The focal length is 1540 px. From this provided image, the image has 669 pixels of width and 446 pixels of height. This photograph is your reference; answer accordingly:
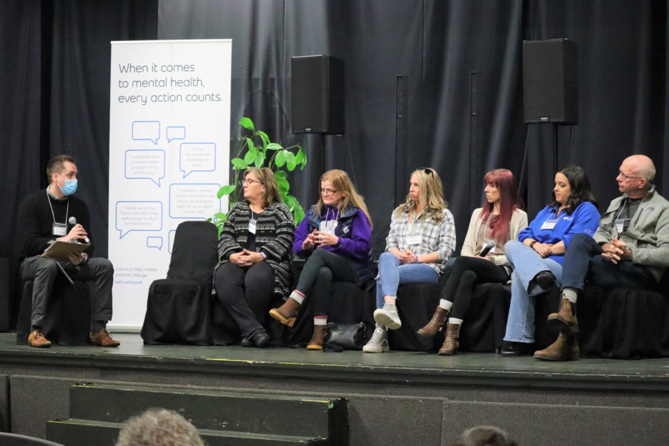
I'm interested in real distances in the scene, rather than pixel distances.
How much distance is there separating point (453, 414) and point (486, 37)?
4722 mm

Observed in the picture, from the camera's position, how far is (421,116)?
37.0 ft

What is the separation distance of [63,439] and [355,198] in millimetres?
2577

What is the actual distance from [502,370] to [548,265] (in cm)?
130

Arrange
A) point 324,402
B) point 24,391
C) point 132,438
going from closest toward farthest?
point 132,438
point 324,402
point 24,391

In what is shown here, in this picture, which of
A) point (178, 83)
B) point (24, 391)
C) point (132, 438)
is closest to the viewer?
point (132, 438)

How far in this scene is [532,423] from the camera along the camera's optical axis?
6.61 m

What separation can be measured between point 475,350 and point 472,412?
5.18 ft

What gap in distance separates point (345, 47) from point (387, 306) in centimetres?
389

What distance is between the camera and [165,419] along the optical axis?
278 cm

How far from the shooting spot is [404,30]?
11392 millimetres

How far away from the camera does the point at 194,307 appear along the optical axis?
906cm

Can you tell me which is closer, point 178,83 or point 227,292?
point 227,292

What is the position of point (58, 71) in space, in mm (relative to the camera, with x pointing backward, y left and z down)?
(-12843, 2302, -1263)

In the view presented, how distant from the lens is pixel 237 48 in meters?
12.0

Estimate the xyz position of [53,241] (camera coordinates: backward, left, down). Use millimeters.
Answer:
(-8924, 1628, 107)

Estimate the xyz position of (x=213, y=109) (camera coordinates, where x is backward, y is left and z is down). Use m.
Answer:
(-11.10, 0.87, -0.82)

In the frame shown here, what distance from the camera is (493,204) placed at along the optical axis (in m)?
8.99

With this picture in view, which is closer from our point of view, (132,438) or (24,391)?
(132,438)

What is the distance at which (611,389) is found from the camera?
660 centimetres

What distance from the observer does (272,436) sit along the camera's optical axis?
6.82 metres

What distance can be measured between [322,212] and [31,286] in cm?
176

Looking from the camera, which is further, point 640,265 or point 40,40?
point 40,40
